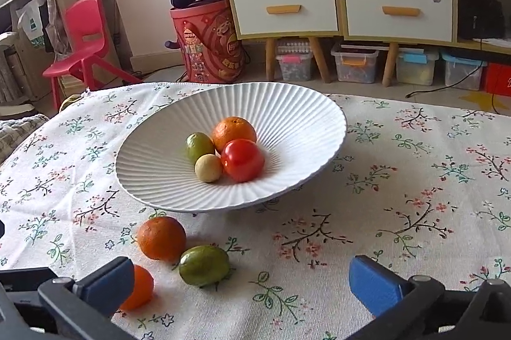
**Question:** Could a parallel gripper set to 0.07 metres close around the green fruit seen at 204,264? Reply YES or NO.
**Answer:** YES

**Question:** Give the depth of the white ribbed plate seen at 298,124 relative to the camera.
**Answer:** 32.9 centimetres

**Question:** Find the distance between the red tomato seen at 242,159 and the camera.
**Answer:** 28.5 centimetres

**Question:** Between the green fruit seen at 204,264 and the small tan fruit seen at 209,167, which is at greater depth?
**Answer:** the small tan fruit

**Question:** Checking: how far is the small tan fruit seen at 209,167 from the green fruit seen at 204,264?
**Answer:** 10.6 centimetres

